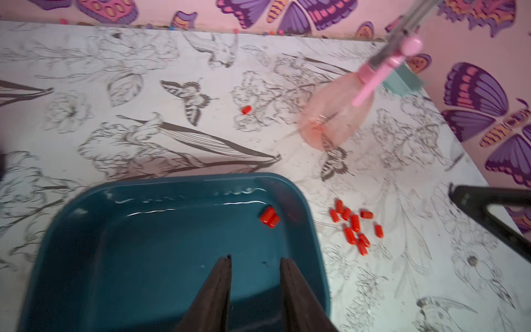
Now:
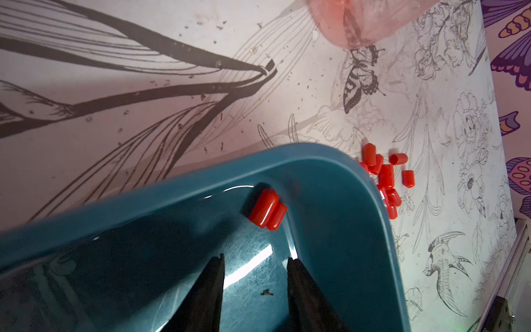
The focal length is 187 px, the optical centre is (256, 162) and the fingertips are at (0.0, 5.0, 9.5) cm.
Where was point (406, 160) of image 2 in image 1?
[373, 217]
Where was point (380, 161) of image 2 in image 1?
[348, 212]
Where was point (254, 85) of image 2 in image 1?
[269, 163]
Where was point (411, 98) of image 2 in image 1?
[378, 180]
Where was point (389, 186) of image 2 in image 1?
[357, 230]
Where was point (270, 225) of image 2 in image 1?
[269, 224]
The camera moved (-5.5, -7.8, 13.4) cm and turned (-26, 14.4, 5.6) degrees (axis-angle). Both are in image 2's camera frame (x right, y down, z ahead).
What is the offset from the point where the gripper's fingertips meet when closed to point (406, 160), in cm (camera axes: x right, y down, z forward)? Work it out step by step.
In image 1: (373, 217)
Lens distortion: small
Without the rotation = (373, 217) rotated by (26, -14.4, -5.6) degrees = (314, 121)
Parallax in x = 314 - 406 = -92 px
Pixels from centre = 314 - 256 = 58 px
Depth = (focal length * move right - pixels from centre * move ahead) / parallax = (187 * (-5.5) - 58 * 13.4) / (-92) = (-1028.5 - 777.2) / (-92) = -1805.7 / (-92) = 19.6 cm
Right of the camera ~ 15.9 cm
Down from the camera ~ -0.2 cm
From the fingertips = (right, down, depth) - fingertips = (15.9, -0.2, 19.6) - (0.0, 5.0, 9.5) = (15.9, -5.2, 10.1) cm
Would closing now pinch that exact spot? no
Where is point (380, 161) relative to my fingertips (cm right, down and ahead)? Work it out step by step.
In image 1: (348, 212)
Lens distortion: small
Without the rotation = (348, 212) rotated by (26, -14.4, -5.6) degrees = (294, 118)
Parallax in x = 294 - 380 = -86 px
Pixels from centre = 294 - 256 = 38 px
Depth = (focal length * move right - pixels from centre * move ahead) / parallax = (187 * (-5.5) - 38 * 13.4) / (-86) = (-1028.5 - 509.2) / (-86) = -1537.7 / (-86) = 17.9 cm
Right of the camera = (x - centre x) * depth / focal length = (380 - 256) * 17.9 / 187 = 11.9 cm
Down from the camera = (y - centre y) * depth / focal length = (161 - 162) * 17.9 / 187 = -0.1 cm
From the fingertips = (right, down, depth) - fingertips = (11.9, -0.1, 17.9) - (0.0, 5.0, 9.5) = (11.9, -5.1, 8.4) cm
Would closing now pinch that exact spot? no
